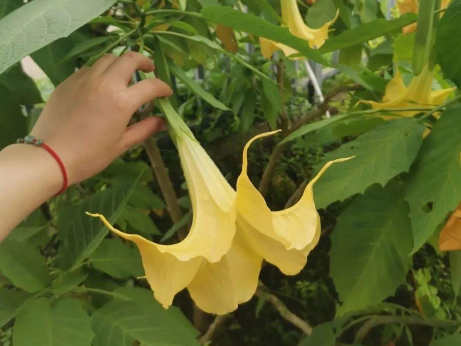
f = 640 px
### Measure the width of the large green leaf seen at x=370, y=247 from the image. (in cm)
About 8.9 cm.

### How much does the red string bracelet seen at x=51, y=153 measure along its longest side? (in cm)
About 5.7 cm.

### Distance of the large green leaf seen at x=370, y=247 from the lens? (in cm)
About 70.8 cm.

